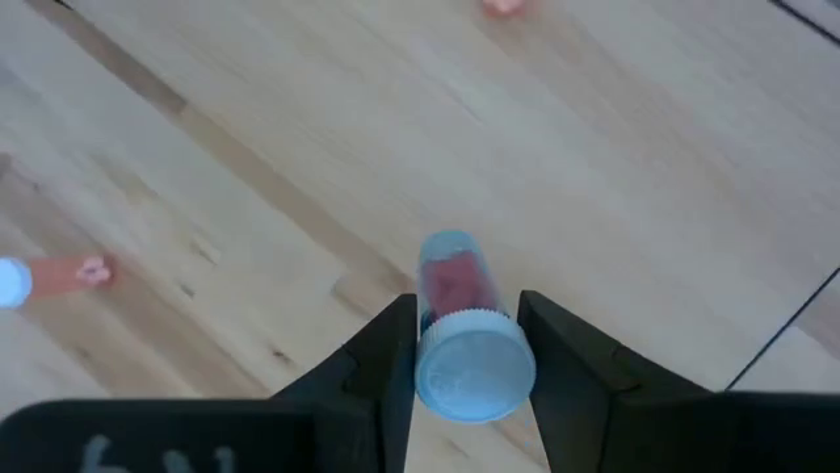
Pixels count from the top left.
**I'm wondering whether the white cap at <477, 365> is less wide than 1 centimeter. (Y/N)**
N

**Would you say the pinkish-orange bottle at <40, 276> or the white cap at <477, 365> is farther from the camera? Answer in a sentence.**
The more distant is the pinkish-orange bottle.

